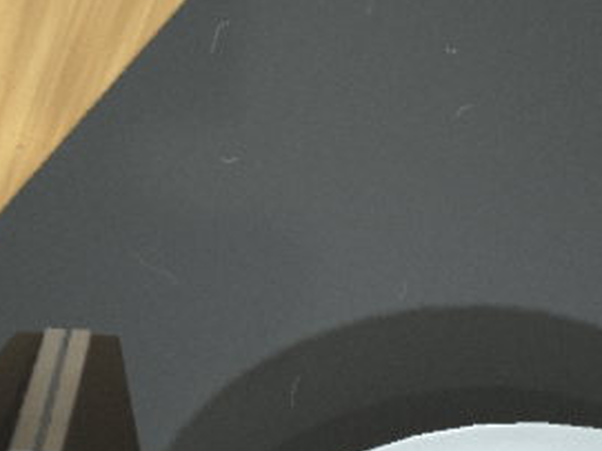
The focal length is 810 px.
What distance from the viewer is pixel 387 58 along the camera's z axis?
19.1cm

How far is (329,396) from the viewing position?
23.8 centimetres

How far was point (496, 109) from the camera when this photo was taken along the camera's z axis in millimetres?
202

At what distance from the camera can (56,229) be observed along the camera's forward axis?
20.0 cm

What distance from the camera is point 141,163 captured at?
19.5cm

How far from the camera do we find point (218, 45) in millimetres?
183
